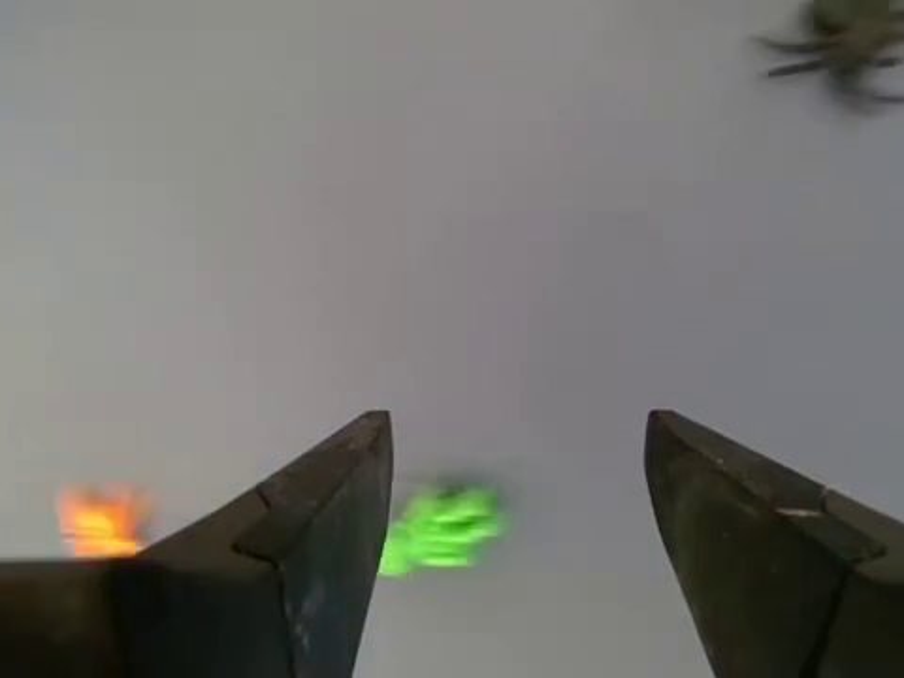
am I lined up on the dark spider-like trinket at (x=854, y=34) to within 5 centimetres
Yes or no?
no
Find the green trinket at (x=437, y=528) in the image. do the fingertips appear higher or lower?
higher
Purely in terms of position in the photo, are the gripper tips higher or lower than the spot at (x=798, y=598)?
higher
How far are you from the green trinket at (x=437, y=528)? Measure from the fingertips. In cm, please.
7.2
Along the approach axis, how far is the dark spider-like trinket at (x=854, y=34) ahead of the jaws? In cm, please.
3.7
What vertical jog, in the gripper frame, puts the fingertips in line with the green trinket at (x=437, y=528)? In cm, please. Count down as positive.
5.3
